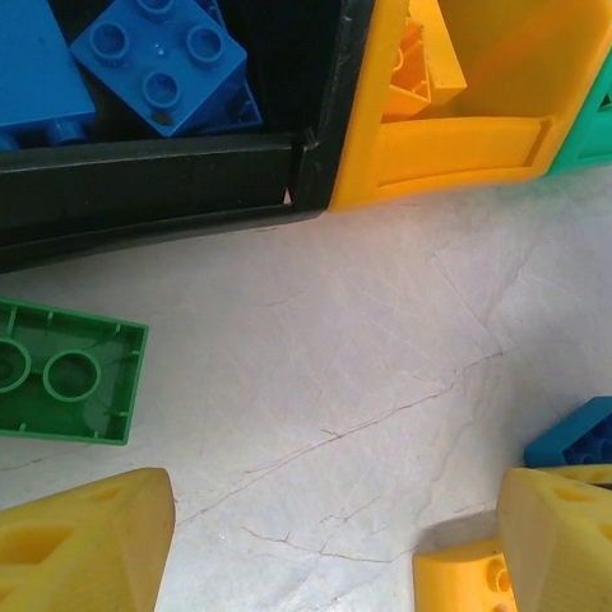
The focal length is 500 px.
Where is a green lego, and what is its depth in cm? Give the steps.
Position in the image: (21, 369)
Edges: (29, 437), (40, 306)
Apparent span = sqrt((40 - 29)**2 + (437 - 306)**2) = 131 px
Physical span ~ 3.2 cm
Depth = focal length * physical span / apparent span = 500 * 3.2 / 131 = 12.2 cm
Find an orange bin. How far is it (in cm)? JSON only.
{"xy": [533, 56], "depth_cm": 20.8}
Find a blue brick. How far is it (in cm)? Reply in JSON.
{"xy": [603, 432], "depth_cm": 22.4}
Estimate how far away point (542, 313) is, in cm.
25.8
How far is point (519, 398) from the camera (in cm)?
23.8
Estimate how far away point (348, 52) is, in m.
0.128
